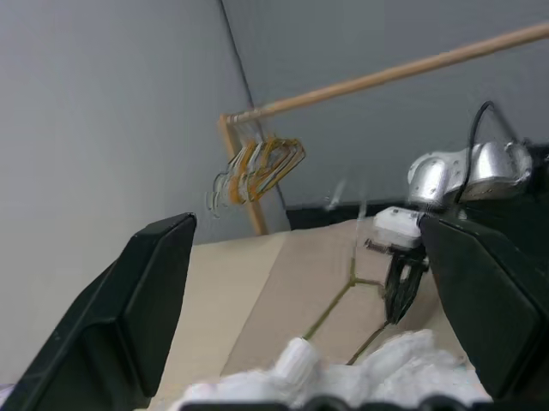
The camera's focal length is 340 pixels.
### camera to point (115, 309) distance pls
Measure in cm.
6.1

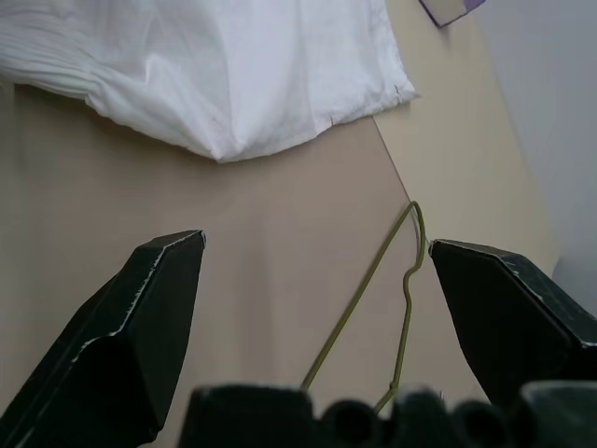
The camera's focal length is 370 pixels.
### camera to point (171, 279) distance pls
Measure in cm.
7.3

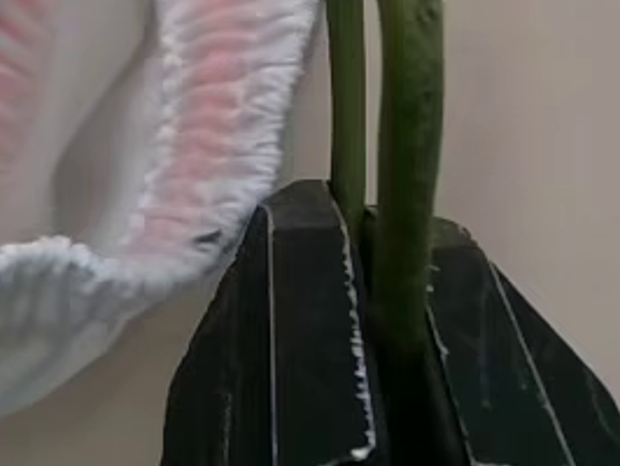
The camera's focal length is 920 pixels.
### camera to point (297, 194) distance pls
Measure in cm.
8.1

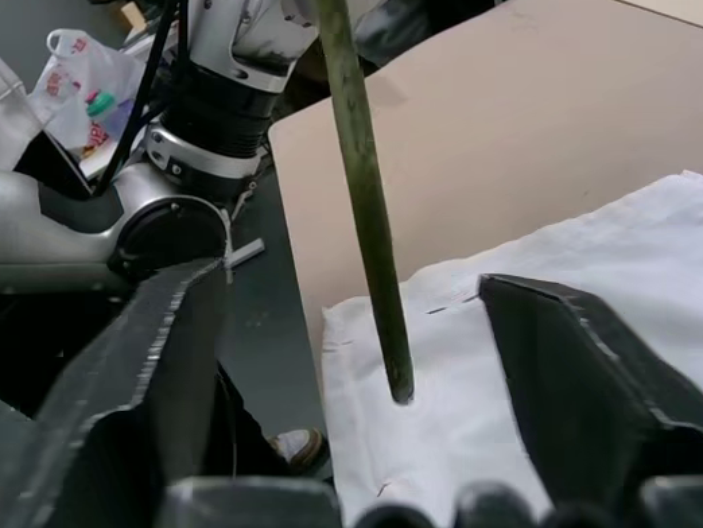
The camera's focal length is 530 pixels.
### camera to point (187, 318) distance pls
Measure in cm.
7.4

